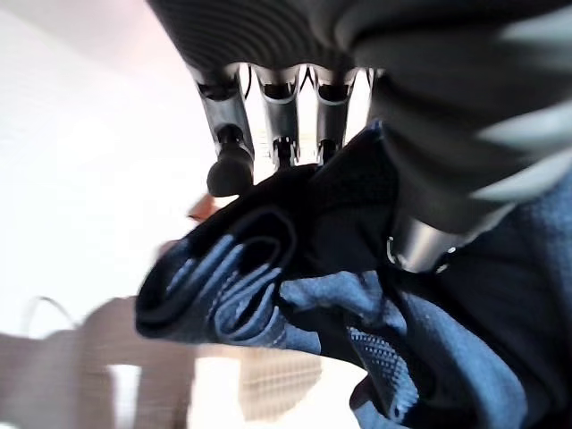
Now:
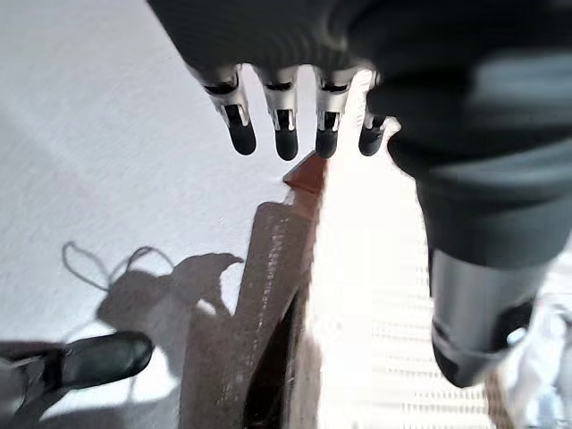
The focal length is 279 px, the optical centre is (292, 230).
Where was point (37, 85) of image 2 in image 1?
out of view
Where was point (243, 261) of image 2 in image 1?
hidden
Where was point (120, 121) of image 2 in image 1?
out of view
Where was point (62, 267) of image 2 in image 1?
out of view
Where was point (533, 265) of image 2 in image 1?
moved
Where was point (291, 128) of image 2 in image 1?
moved
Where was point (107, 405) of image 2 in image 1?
out of view
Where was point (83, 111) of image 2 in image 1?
out of view
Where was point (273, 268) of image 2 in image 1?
hidden
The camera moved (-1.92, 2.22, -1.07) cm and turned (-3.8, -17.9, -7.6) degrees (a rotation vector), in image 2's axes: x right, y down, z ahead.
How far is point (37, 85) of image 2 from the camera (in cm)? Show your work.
Match in image 1: out of view, so can't triangulate
Depth by eye ≈ 54.1 cm
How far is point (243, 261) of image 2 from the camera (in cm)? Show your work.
Match in image 1: hidden, so can't triangulate
Depth by eye ≈ 57.8 cm
